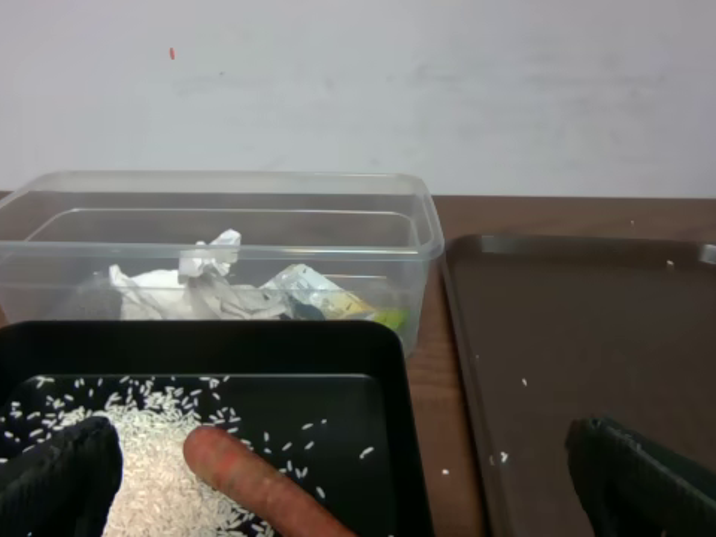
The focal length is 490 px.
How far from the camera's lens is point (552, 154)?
0.592 meters

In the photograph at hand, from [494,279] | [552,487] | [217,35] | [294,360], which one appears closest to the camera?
[552,487]

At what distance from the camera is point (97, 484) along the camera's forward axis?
8.9cm

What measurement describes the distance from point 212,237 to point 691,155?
1.870 ft

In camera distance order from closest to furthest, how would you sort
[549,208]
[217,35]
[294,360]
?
[294,360] → [217,35] → [549,208]

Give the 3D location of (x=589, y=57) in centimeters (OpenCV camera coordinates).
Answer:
(25.3, -23.1, 53.4)

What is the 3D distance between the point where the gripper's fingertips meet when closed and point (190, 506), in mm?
198

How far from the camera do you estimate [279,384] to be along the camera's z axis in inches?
12.94

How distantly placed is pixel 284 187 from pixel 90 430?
33.9 cm

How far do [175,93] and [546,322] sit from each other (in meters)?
0.464

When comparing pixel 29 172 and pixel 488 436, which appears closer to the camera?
pixel 488 436

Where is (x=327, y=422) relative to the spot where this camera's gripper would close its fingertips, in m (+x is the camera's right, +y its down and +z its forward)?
(-0.015, 0.063, 0.207)

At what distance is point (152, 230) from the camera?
42.1 cm

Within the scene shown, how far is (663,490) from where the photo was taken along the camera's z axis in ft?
0.222

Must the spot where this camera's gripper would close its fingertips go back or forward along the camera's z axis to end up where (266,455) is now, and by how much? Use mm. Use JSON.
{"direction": "forward", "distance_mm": 184}

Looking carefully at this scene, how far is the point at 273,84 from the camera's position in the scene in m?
0.545

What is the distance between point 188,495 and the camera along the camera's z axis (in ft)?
0.832

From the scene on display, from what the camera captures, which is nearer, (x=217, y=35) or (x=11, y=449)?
(x=11, y=449)

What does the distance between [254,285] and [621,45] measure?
48.6 centimetres

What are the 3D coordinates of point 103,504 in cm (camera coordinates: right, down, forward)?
(-4.9, 4.6, 9.2)

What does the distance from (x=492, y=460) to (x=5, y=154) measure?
2.134 ft

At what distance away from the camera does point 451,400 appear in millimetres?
325

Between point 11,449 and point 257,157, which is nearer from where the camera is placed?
point 11,449

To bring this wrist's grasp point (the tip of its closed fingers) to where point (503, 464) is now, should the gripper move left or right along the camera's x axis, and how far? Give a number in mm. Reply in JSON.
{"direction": "right", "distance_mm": 88}

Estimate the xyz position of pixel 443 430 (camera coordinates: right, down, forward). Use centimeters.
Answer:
(5.3, 10.1, 30.4)

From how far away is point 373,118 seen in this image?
56.7cm

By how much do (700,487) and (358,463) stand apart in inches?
9.09
